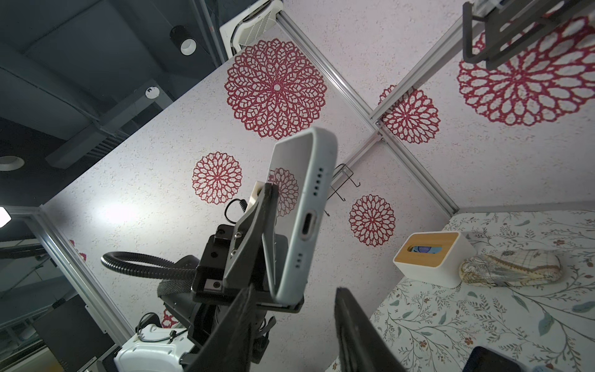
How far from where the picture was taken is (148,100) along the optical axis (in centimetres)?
237.1

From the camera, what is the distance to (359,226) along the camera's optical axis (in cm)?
73.7

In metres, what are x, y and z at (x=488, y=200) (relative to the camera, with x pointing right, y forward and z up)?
(0.577, 0.622, -0.055)

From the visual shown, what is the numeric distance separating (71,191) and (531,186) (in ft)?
4.289

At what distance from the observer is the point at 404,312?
21.42 inches

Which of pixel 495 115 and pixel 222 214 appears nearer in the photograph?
pixel 495 115

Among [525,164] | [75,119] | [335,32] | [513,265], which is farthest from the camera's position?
[75,119]

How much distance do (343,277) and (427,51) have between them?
2.132 ft

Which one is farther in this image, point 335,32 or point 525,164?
point 335,32

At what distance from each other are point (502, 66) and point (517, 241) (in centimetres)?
35.1

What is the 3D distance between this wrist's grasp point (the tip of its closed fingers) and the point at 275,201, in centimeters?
7.7

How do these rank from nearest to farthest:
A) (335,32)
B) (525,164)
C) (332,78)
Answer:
(525,164) → (335,32) → (332,78)

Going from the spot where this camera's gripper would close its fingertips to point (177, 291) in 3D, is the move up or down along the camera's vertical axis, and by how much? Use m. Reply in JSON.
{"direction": "down", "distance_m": 0.064}

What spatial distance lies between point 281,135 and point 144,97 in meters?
2.381

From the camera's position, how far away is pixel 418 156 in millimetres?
739

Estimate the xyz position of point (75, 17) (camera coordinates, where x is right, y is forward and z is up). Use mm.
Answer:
(-1963, 1848, 1364)

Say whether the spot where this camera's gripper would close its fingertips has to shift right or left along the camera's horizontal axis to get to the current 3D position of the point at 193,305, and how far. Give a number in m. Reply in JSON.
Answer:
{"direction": "left", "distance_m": 0.112}

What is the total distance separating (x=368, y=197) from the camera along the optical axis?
0.756 meters

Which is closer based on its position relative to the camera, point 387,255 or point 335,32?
point 335,32

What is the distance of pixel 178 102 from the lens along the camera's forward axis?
2.448 ft

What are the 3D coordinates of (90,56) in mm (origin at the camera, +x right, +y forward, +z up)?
(-2077, 2091, 1176)

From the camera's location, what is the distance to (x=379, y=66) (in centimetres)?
62.5

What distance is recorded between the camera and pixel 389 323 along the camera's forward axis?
55.2 cm

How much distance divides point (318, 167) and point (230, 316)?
0.060 meters

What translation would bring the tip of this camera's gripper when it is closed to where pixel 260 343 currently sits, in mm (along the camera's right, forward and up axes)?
(-40, 147, -126)

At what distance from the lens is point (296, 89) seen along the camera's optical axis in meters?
0.794

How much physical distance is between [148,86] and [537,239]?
10.105 feet
